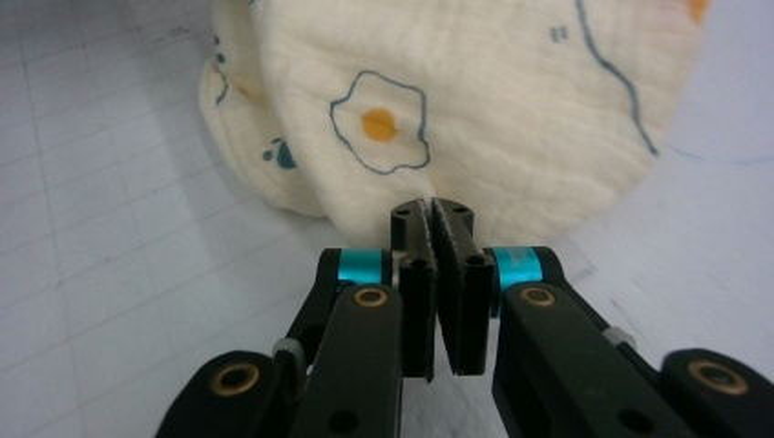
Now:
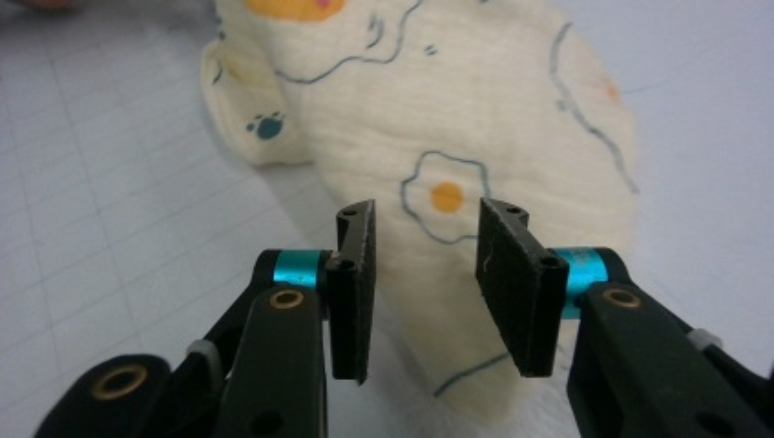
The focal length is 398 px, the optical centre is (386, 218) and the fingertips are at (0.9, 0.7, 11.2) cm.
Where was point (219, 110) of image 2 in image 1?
[227, 137]
